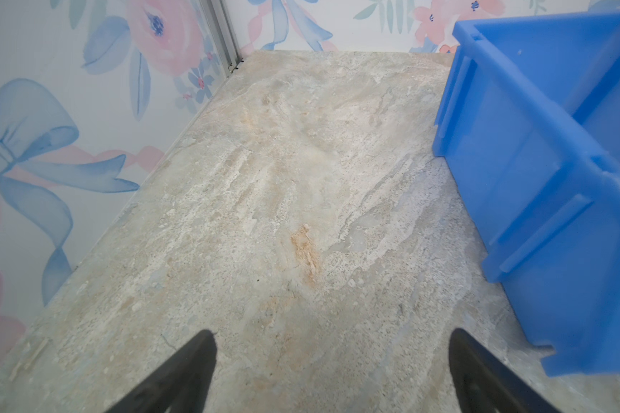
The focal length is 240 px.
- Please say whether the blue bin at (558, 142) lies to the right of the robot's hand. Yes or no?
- yes
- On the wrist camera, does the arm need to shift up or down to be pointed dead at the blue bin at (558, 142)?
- Up.
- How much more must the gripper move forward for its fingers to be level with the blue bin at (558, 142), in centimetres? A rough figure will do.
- Around 6 centimeters forward.
